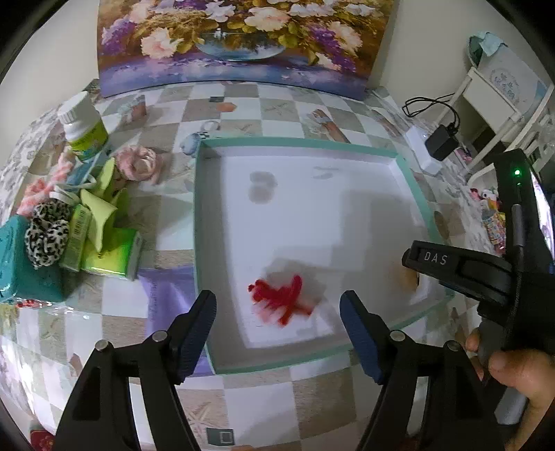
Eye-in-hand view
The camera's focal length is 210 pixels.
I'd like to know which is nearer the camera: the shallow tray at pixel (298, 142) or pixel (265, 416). pixel (265, 416)
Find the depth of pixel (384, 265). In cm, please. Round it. 25 centimetres
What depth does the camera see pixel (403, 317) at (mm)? 218 millimetres
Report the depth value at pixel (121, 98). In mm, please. 276 millimetres
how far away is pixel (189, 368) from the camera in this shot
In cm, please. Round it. 7 centimetres
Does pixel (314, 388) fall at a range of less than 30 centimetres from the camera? yes
